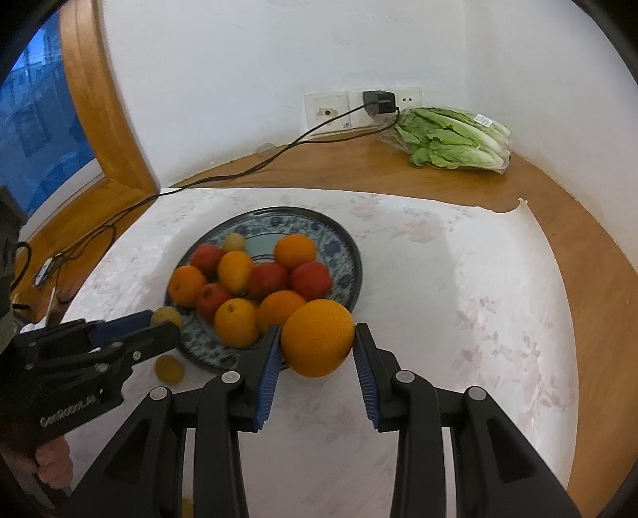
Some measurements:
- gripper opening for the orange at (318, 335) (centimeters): 3.2
